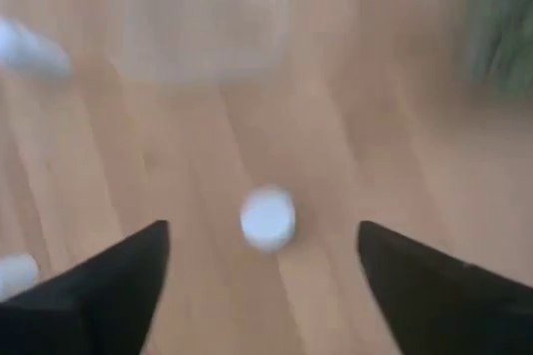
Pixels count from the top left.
[request] Dragging the green spiky plant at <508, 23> to the left in the image: away from the centre or toward the centre?
[reply] Toward the centre.
[request] If a perception system reported the green spiky plant's side relative to the gripper in the camera view without error, which side would it report, left or right?
[reply] Right.
[request] If you stood behind the camera looking the way it points, which hand would be on the side of the white bottle at <14, 46>: right or left?
[reply] Left.
